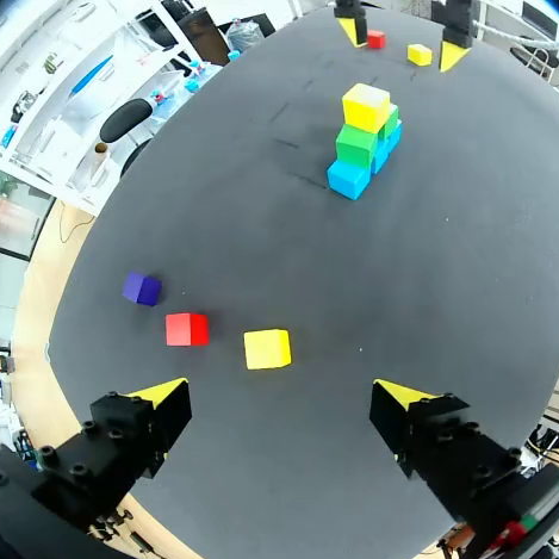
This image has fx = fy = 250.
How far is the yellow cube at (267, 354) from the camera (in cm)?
19.7
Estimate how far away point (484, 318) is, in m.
0.17
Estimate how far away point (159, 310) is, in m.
0.27
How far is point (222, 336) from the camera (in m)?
0.24
